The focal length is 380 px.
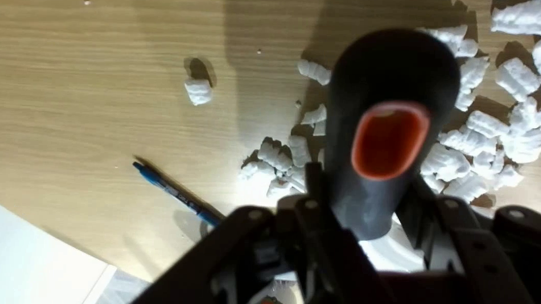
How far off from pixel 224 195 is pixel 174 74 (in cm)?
14.3

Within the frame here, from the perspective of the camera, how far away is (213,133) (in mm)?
346

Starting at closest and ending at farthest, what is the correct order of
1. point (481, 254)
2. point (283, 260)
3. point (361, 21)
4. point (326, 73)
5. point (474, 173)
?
point (481, 254)
point (283, 260)
point (361, 21)
point (326, 73)
point (474, 173)

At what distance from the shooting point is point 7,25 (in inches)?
12.90

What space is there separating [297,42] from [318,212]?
0.173 m

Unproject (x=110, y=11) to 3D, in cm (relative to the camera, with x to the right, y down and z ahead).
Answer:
(-12.1, -10.6, 29.0)

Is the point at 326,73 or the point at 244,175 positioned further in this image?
the point at 244,175

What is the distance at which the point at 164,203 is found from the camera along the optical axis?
1.445 feet

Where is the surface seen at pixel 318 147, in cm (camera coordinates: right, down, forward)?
(4.2, -0.4, 32.4)

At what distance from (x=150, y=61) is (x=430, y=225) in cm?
25.9

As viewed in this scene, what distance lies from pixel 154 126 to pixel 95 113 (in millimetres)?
61

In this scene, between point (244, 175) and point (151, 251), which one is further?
point (151, 251)

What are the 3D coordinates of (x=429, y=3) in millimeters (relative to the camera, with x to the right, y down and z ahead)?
(97, -91, 225)

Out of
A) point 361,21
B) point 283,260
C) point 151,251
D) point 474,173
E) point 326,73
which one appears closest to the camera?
point 283,260

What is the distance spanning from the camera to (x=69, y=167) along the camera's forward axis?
1.462ft

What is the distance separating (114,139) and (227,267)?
1.078ft

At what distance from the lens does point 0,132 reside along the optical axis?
17.19 inches

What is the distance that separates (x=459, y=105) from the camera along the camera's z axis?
261 millimetres

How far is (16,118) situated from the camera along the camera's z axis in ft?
1.342

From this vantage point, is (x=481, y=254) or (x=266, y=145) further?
(x=266, y=145)

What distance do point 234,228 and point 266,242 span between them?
0.037 ft

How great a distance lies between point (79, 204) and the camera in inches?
19.55

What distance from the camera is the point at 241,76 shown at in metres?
0.297
